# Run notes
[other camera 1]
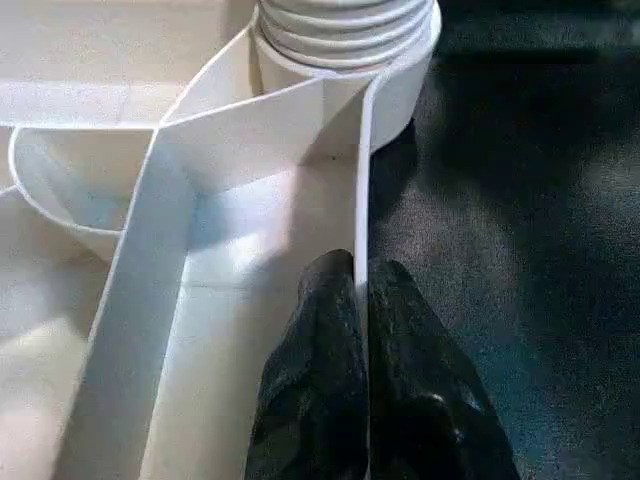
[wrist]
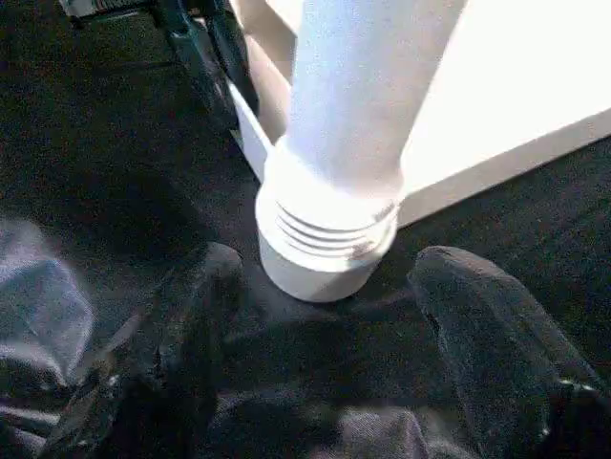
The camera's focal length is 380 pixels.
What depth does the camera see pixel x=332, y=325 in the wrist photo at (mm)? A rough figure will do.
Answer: 182
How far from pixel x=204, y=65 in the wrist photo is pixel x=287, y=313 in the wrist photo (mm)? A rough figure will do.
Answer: 125
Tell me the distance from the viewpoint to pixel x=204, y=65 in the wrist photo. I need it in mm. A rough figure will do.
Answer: 178
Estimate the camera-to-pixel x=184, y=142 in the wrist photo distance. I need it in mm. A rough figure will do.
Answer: 232
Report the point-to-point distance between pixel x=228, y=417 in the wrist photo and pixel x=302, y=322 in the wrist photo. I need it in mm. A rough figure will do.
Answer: 52
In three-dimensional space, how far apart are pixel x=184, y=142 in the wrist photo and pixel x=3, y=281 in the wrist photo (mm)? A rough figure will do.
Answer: 119
